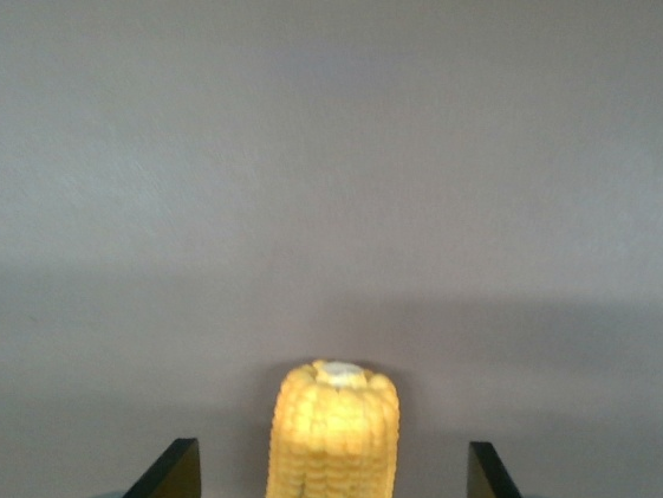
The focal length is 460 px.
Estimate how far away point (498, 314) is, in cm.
20.1
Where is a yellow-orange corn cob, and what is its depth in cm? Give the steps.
Location: (332, 467)
Edge pixels: (270, 462), (393, 472)
Apparent size = √((393 - 270)² + (472 - 462)²) = 123 px
True size ≈ 4.7 cm
Distance = focal length · true size / apparent size = 460 · 4.7 / 123 = 17.6 cm
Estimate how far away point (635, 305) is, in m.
0.201
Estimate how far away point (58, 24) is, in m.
0.190
